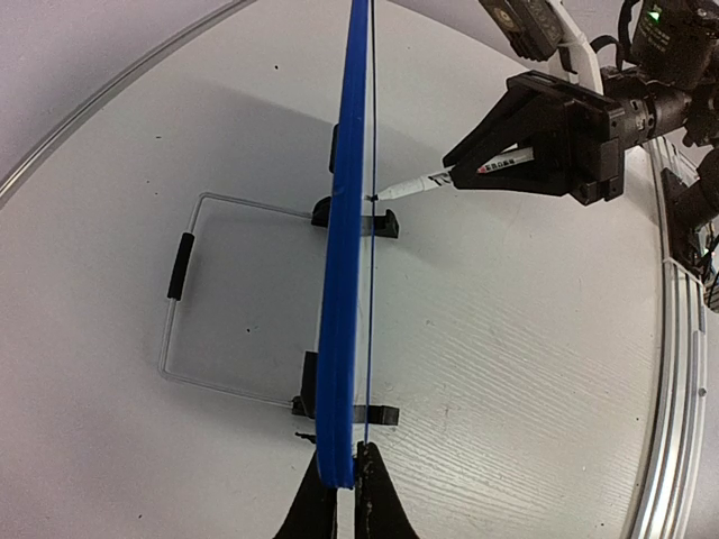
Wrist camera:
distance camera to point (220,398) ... 257 mm
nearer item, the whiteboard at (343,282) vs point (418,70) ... The whiteboard at (343,282)
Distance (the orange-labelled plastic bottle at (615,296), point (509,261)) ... Can't see any orange-labelled plastic bottle
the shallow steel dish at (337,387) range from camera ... Not in frame
